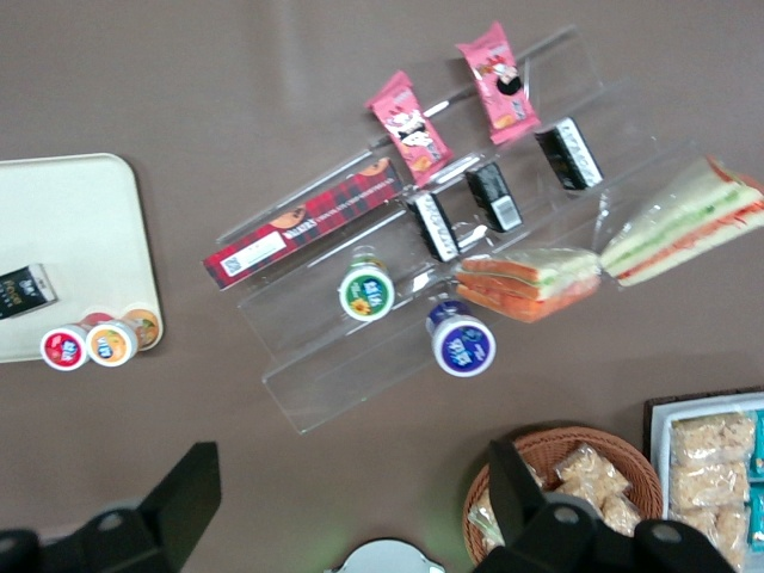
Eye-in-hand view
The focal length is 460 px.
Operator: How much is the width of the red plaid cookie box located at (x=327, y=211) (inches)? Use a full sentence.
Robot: For the red plaid cookie box located at (x=327, y=211), the width is 1.6 inches.
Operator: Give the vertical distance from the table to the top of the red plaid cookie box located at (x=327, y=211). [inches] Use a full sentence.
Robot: The top of the red plaid cookie box located at (x=327, y=211) is 4.4 inches above the table.
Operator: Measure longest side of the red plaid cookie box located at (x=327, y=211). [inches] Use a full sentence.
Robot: Along its longest axis, the red plaid cookie box located at (x=327, y=211) measures 9.3 inches.
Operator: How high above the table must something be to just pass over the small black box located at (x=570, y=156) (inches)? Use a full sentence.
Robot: The top of the small black box located at (x=570, y=156) is 5.6 inches above the table.
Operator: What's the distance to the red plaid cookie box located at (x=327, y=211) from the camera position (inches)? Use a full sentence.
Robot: The estimated depth of the red plaid cookie box located at (x=327, y=211) from the camera is 19.9 inches.
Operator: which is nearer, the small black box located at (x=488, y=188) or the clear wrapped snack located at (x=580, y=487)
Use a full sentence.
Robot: Of the small black box located at (x=488, y=188) and the clear wrapped snack located at (x=580, y=487), the lower depth value goes to the small black box.
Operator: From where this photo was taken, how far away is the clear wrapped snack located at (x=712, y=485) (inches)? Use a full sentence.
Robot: In this image, the depth of the clear wrapped snack located at (x=712, y=485) is roughly 25.4 inches.
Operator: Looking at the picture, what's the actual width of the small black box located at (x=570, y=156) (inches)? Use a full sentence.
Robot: The small black box located at (x=570, y=156) is roughly 1.8 inches across.
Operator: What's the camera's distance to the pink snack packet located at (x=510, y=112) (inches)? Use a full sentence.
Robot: From where the picture was taken, the pink snack packet located at (x=510, y=112) is about 20.9 inches away.
